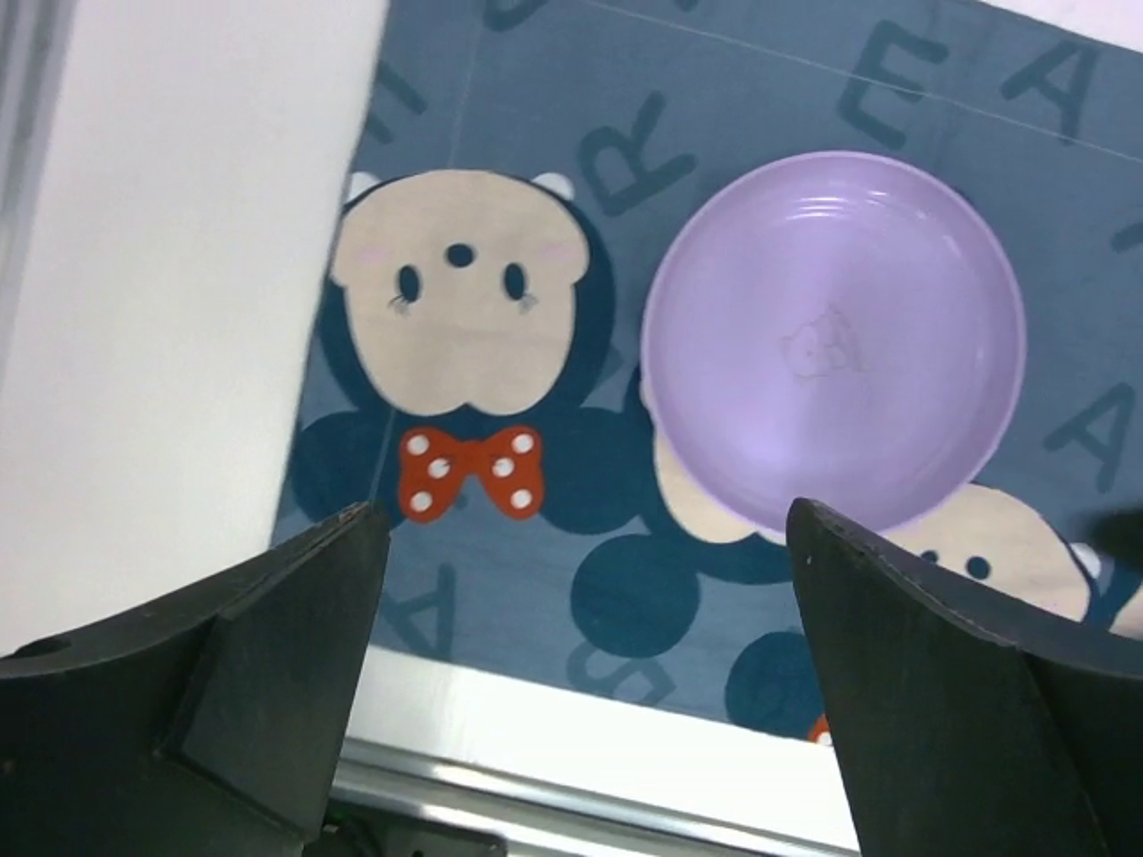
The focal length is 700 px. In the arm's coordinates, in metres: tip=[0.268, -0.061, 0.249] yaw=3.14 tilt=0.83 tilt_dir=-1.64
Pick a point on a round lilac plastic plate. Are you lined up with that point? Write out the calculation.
Round lilac plastic plate: at (834, 343)
Going straight down, the gripper lands at: (562, 446)
Offset right in the picture ≈ 0.148 m
Offset up in the picture ≈ 0.054 m
Picture right, in the arm's axes = (cos(yaw), sin(yaw)) = (cos(3.14), sin(3.14)) = (-1.000, 0.002)
Picture up, in the arm's axes = (-sin(yaw), cos(yaw)) = (-0.002, -1.000)
Move = offset right × picture right + offset up × picture up = 0.148 × (-1.000, 0.002) + 0.054 × (-0.002, -1.000) = (-0.148, -0.054) m
New position = tip + move = (0.268, -0.061) + (-0.148, -0.054) = (0.120, -0.115) m
Distance to move = √((-0.148)² + (-0.054)²) = 0.158 m
Lined up (within 0.02 m)? 0.158 ≥ 0.02, so no
